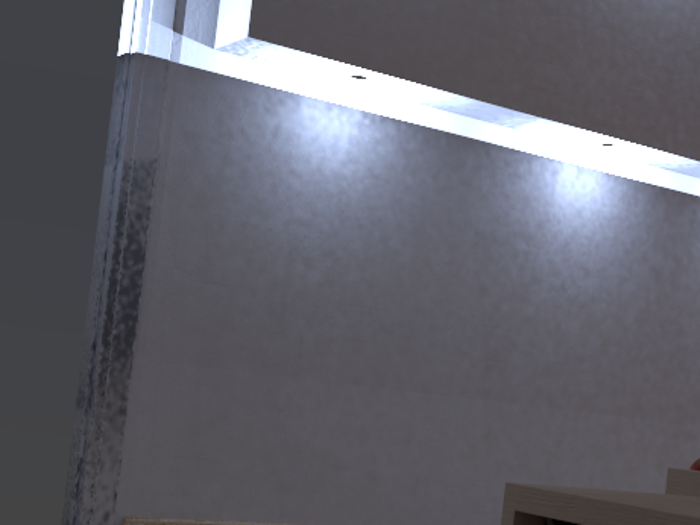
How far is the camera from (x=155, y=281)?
3.83 meters

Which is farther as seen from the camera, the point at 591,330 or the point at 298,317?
the point at 591,330

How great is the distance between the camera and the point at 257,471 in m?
3.95

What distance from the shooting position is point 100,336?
3748 mm

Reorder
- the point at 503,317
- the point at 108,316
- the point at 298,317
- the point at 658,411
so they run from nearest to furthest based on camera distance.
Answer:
the point at 108,316
the point at 298,317
the point at 503,317
the point at 658,411

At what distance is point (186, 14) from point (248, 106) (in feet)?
0.99

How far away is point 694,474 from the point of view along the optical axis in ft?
10.3

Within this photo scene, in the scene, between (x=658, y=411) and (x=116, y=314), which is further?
(x=658, y=411)

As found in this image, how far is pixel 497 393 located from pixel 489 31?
3.78 feet

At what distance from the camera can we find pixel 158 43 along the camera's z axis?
3850 mm

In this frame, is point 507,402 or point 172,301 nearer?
point 172,301

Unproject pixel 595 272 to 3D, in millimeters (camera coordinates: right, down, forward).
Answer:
(842, 31, 4579)

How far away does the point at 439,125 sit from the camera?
4.29m

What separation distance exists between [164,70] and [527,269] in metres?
1.35

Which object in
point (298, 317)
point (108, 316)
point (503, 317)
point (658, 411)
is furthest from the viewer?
point (658, 411)

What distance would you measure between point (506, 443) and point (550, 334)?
402 mm

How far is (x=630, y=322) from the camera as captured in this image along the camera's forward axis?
4.65 metres

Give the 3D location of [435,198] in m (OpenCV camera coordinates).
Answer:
(0.27, -0.20, 4.27)

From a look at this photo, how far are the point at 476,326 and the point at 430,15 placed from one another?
0.99 meters

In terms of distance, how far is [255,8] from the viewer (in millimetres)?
3755

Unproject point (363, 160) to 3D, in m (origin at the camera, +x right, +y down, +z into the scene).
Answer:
(0.04, -0.31, 4.16)

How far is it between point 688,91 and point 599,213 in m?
0.50

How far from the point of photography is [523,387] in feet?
14.5
